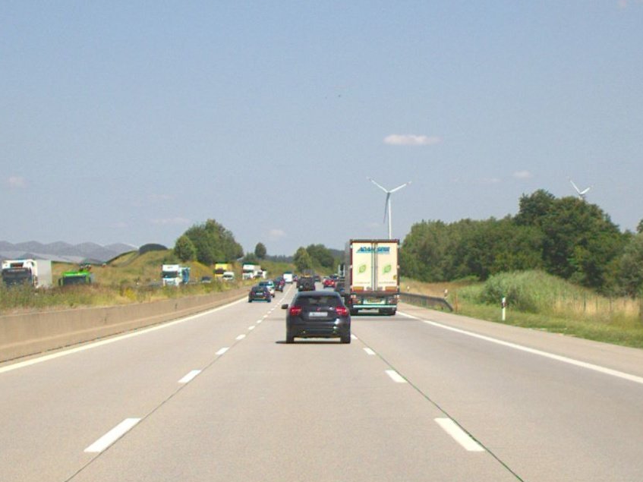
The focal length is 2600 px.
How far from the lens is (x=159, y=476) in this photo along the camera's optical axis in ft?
67.8

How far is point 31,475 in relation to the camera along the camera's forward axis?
67.5 ft

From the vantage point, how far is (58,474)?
20833 mm

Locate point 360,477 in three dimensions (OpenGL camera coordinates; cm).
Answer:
(31, -188, -2074)

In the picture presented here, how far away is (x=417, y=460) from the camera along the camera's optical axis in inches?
899

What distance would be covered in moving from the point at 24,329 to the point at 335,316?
1649 centimetres

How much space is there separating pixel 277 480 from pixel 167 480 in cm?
85

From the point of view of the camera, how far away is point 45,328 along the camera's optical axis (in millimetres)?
57791

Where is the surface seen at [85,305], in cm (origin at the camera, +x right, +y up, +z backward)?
(-631, -172, -6953)

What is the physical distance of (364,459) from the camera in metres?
22.8

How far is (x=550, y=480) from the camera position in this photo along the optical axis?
20244 millimetres

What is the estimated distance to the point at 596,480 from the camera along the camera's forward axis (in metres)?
20.4

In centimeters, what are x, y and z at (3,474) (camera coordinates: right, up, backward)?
(-254, -185, -2074)

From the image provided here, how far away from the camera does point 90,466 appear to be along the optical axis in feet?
71.5
